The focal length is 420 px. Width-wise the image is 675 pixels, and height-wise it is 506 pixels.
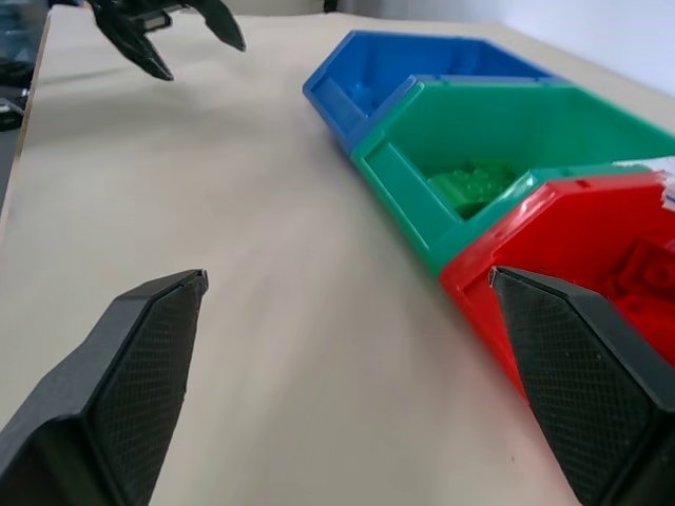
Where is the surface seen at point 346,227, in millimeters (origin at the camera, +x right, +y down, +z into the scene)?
(9, -15, 262)

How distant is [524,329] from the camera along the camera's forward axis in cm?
8.8

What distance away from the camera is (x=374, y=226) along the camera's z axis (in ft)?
0.873

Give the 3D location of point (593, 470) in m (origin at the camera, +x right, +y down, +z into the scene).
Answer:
(0.042, 0.035, 0.066)

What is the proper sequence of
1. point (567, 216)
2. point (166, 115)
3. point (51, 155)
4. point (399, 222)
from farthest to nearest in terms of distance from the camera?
point (166, 115) > point (51, 155) > point (399, 222) > point (567, 216)

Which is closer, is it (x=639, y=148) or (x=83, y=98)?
(x=639, y=148)

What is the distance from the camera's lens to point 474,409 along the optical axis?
6.91 inches

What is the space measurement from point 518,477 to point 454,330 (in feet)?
0.229

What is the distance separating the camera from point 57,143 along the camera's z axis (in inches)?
11.79

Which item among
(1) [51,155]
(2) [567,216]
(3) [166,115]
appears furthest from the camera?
(3) [166,115]

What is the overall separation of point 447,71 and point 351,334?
305 mm

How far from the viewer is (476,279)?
0.191m

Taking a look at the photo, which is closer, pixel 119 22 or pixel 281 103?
pixel 119 22

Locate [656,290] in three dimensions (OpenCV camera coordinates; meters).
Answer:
(0.160, 0.019, 0.203)

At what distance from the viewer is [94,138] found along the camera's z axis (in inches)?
12.27

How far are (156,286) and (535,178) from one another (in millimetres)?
171

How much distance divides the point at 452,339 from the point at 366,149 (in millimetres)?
135

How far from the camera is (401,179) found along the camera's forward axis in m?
0.246

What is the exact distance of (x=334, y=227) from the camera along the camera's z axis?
26.1cm

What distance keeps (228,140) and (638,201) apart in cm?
27.4

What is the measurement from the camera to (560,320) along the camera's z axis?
75 mm
